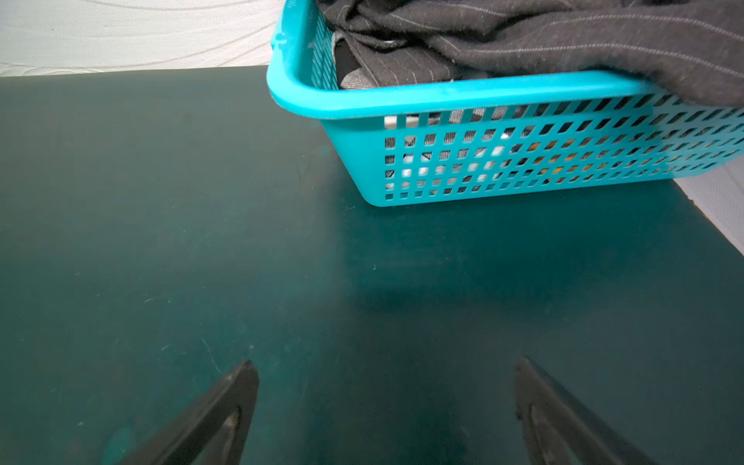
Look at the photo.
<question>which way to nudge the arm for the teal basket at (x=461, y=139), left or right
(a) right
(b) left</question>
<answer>a</answer>
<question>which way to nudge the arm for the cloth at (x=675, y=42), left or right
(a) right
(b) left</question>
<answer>a</answer>
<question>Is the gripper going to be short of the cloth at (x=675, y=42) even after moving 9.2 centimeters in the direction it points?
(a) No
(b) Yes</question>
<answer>a</answer>
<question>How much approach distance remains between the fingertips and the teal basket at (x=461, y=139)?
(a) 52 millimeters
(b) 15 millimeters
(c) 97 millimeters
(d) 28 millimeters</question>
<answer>c</answer>
